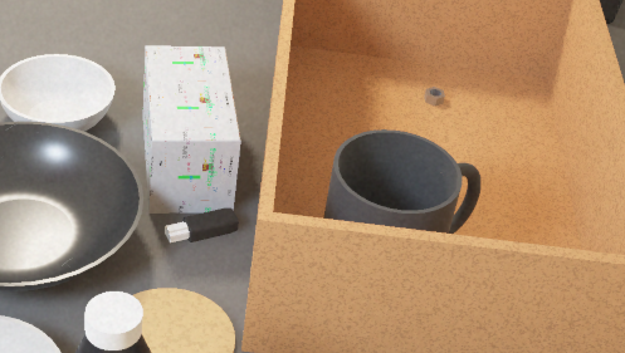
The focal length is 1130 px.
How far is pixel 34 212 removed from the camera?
830 millimetres

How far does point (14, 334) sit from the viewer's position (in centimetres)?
72.2

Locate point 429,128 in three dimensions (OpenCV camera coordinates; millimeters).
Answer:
(100, -41, 972)

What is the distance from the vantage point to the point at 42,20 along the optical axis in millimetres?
1030

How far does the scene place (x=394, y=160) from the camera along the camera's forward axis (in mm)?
807

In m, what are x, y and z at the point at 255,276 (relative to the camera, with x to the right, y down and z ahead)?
(-0.036, 0.064, 0.714)

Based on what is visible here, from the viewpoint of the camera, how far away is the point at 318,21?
40.36 inches

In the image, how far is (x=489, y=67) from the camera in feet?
3.443

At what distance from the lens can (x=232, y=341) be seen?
0.760 m

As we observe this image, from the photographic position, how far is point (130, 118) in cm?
93.6

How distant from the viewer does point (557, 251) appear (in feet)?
2.279
